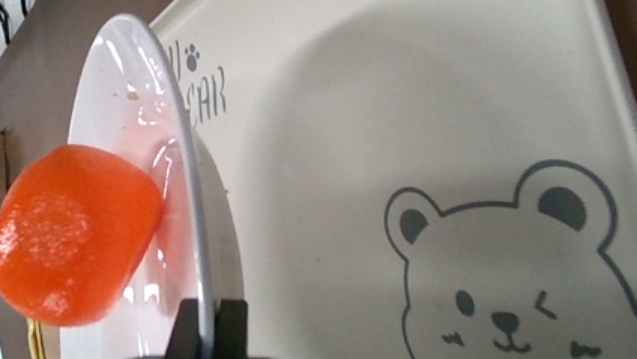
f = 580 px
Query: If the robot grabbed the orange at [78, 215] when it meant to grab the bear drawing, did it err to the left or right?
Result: left
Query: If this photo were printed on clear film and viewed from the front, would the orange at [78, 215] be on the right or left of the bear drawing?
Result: left
